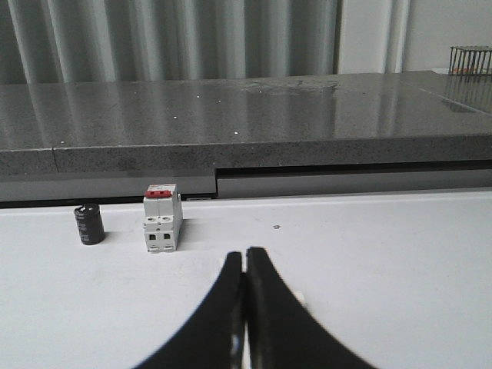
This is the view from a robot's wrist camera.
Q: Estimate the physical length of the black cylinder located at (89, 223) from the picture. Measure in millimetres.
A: My estimate is 53mm.
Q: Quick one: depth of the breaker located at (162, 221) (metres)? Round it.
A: The camera is 0.45m from the breaker located at (162, 221).
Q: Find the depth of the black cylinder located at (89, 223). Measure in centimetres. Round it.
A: 47cm from the camera.
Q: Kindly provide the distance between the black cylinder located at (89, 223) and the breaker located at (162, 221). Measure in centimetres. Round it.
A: 10cm or so.
